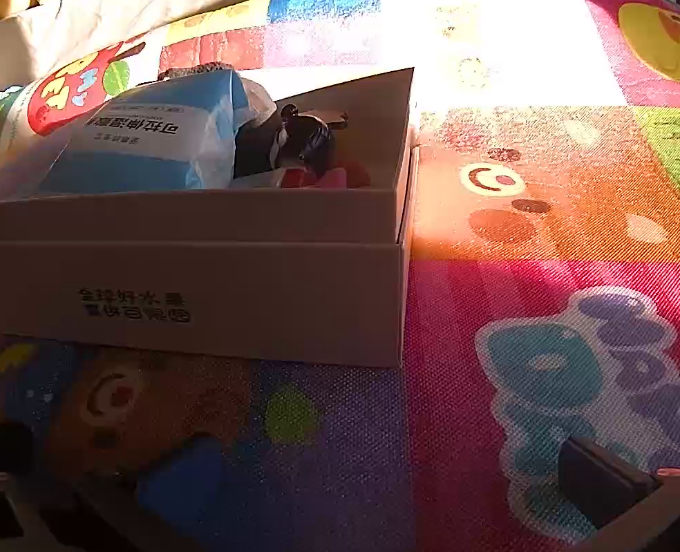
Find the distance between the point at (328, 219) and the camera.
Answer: It's roughly 6.0 inches from the lens.
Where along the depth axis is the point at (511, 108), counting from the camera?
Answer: Close to 14.6 inches.
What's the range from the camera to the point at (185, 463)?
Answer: Its depth is about 4.3 inches.
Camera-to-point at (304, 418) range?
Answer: 6.5 inches or so.
